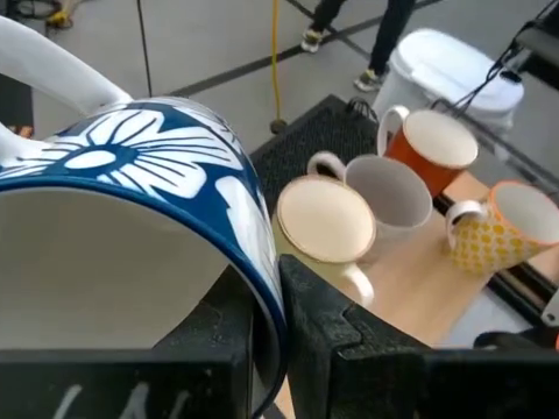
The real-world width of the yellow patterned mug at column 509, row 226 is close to 8cm.
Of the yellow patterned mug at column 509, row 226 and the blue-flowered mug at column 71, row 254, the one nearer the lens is the blue-flowered mug.
